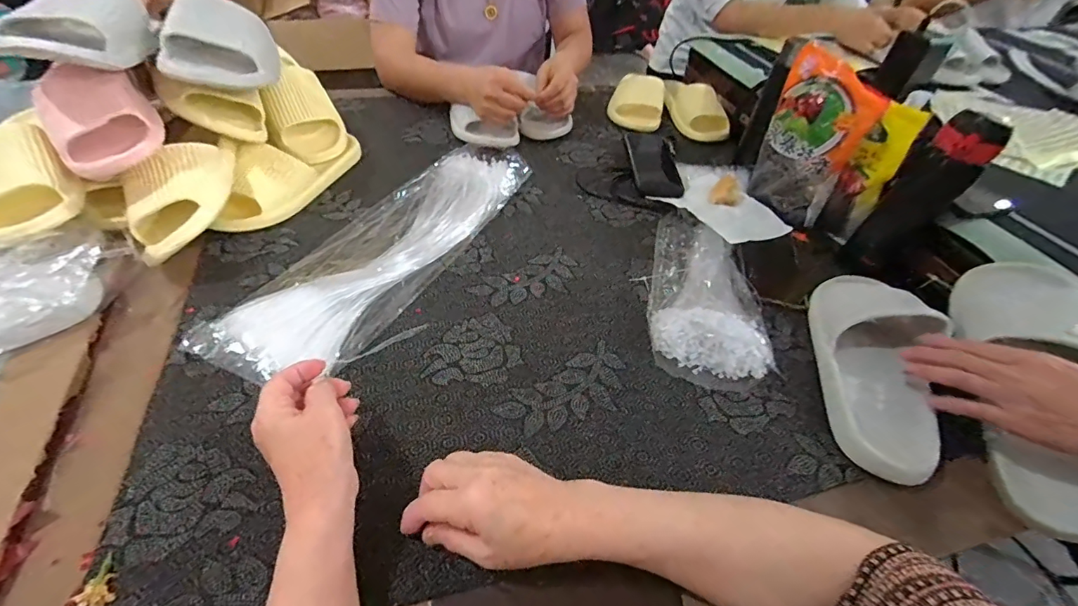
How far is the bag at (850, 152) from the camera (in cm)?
64.7
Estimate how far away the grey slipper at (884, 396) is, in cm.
48.4
